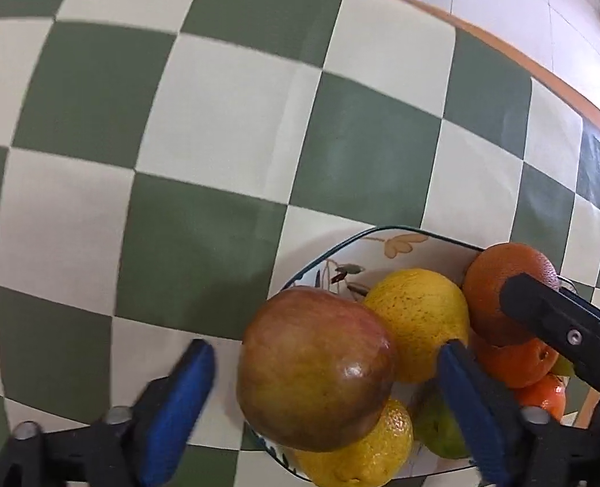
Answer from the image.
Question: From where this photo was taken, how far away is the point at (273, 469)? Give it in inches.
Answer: 7.7 in

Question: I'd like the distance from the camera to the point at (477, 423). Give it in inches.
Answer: 2.9 in

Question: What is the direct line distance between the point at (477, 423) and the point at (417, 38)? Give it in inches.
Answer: 8.1 in

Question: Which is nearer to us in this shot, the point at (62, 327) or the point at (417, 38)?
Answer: the point at (62, 327)

